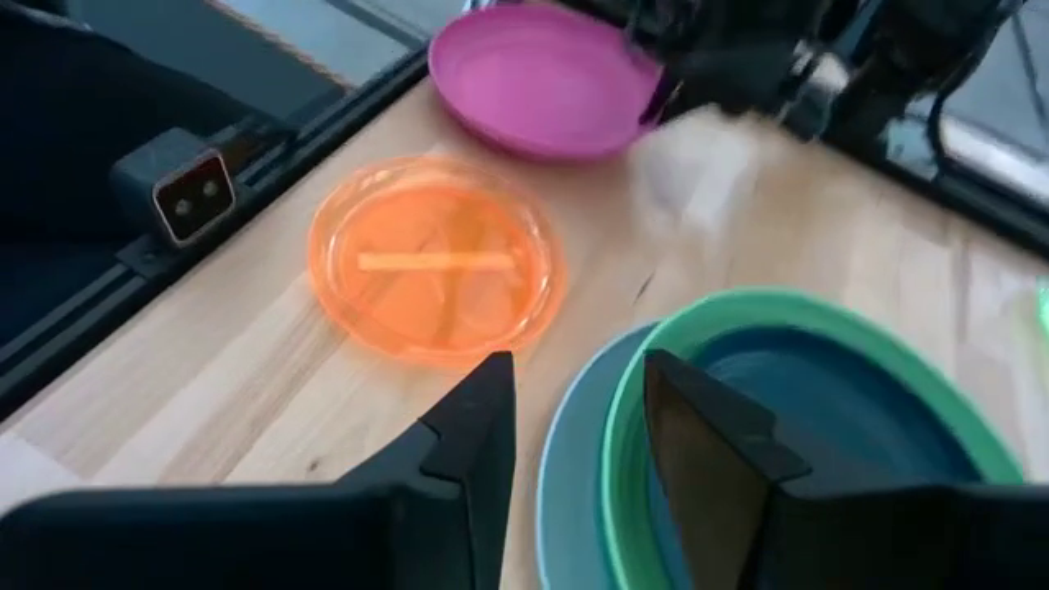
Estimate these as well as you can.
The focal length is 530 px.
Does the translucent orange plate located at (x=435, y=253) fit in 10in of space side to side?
yep
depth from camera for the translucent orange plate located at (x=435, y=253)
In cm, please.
about 33.4cm
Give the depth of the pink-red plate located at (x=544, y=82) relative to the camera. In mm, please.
about 460mm
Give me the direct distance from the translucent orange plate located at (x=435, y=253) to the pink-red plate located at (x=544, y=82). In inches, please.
about 8.5in
